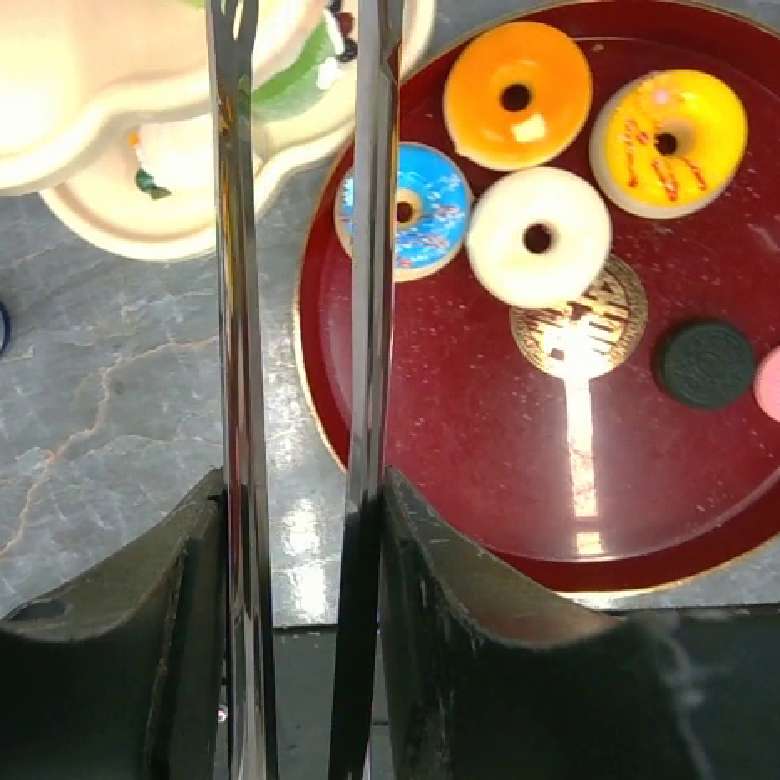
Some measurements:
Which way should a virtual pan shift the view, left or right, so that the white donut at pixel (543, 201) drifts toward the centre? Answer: right
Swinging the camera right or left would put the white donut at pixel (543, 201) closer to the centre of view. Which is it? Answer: right
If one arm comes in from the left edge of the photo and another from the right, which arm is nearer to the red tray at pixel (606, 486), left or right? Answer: right
